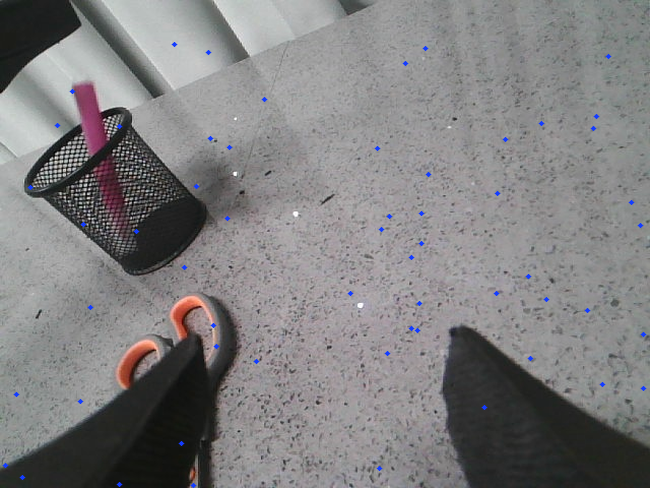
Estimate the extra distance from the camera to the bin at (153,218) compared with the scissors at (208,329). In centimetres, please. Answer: 6.2 cm
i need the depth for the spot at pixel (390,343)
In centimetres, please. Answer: 24.2 cm
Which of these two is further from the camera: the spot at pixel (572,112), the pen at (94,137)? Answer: The pen at (94,137)
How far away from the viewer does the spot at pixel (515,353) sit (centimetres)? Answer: 21.0 cm
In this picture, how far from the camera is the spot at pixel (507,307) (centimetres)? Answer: 22.6 cm
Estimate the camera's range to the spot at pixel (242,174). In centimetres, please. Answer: 42.2 cm
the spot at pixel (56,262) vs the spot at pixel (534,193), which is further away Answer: The spot at pixel (56,262)
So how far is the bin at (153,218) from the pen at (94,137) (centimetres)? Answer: 6.8 cm
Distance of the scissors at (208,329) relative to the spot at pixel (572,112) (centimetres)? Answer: 25.4 cm
